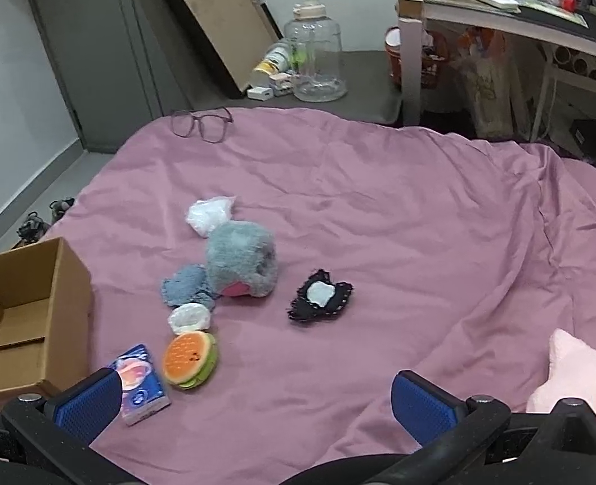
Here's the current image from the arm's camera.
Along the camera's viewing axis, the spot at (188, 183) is 64.2 cm out.
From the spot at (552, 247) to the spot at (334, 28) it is 59.8 cm.
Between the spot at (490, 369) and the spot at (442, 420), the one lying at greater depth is the spot at (490, 369).
